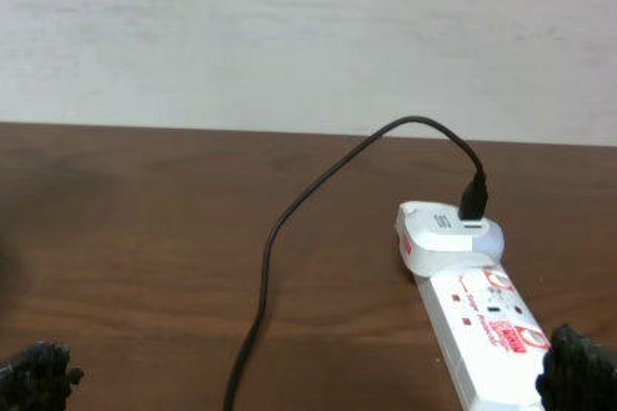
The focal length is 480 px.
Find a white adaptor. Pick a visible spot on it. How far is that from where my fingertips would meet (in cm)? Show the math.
Where the fingertips would meet: at (290, 385), depth: about 9.5 cm
White adaptor: at (491, 337), depth: about 29.5 cm
Forward = object depth - fingertip depth = 29.5 - 9.5 = 20.0 cm
Right of the fingertips: about 12.4 cm
Down from the fingertips: about 4.4 cm
Total distance = sqrt(forward^2 + right^2 + down^2) = sqrt(20.0^2 + 12.4^2 + 4.4^2) = 23.9 cm
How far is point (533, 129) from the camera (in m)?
0.622
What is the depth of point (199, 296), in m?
0.359
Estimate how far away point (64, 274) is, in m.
0.376
